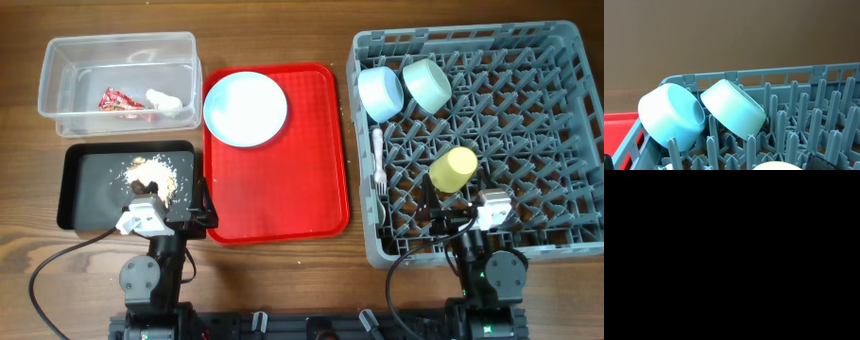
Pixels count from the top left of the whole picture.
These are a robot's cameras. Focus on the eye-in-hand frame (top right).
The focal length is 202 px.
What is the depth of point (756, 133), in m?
0.32
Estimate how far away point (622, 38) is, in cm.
59.5
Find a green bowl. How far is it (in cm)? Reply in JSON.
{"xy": [733, 107], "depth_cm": 30.1}
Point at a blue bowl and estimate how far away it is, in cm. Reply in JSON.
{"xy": [672, 116], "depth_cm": 29.5}
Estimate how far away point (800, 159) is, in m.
0.30
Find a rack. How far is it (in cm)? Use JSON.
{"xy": [823, 73], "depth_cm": 43.0}
